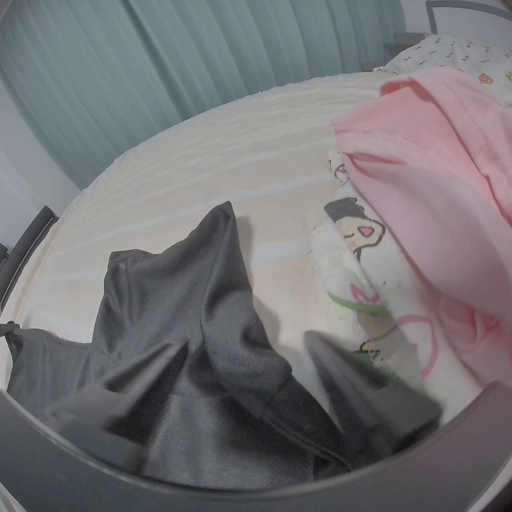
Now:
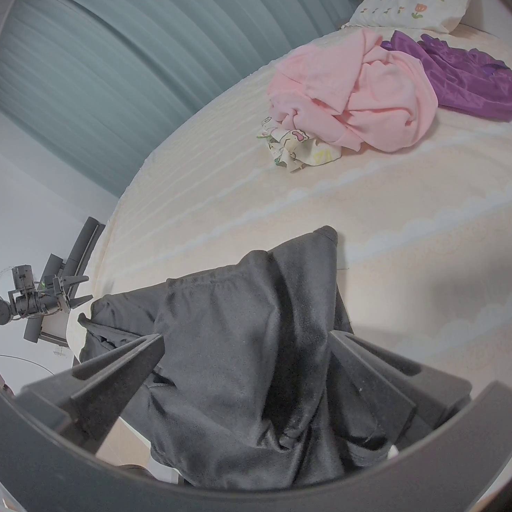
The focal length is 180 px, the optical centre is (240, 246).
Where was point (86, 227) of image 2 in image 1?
[39, 217]
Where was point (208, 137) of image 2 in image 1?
[185, 163]
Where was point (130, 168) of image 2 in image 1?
[102, 163]
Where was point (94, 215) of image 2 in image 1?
[51, 205]
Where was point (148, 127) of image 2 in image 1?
[131, 123]
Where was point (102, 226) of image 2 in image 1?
[55, 220]
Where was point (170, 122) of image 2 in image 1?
[155, 124]
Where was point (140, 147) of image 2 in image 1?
[117, 144]
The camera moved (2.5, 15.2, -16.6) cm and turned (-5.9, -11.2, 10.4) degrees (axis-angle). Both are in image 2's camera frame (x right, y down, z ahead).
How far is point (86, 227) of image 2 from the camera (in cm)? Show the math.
Match in image 1: (39, 217)
Lens distortion: too large to triangulate
Depth by eye ≈ 178.1 cm
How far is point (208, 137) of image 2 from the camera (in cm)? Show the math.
Match in image 1: (185, 163)
Lens distortion: too large to triangulate
Depth by eye ≈ 48.9 cm
